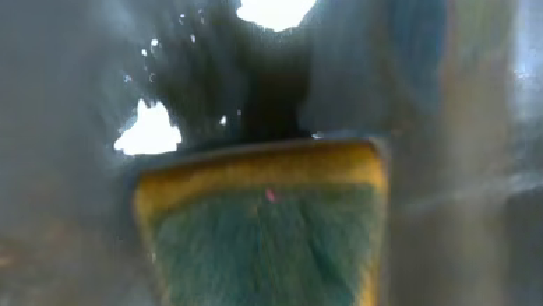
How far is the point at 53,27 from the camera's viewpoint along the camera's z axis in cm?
10.7

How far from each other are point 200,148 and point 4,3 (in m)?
0.057

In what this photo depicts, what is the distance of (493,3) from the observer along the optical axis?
114 millimetres

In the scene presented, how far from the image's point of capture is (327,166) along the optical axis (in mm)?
118

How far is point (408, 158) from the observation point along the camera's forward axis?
0.120m

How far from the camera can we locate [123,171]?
0.115 meters

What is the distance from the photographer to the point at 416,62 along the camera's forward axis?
0.378ft

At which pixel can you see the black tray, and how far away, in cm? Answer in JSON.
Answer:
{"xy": [20, 146], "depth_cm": 11.2}

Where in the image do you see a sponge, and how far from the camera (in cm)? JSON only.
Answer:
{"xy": [264, 284], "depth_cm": 12.1}

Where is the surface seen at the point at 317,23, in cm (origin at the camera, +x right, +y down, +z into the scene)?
(1.1, -3.1, 11.2)

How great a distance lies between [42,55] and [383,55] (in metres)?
0.083

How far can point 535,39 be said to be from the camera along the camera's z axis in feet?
0.380

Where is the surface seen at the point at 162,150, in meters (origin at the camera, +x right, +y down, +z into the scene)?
(-0.028, -0.001, 0.115)

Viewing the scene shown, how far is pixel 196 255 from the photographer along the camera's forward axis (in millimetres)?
120

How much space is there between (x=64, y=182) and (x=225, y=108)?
0.046 meters

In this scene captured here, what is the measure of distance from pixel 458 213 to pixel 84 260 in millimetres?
102
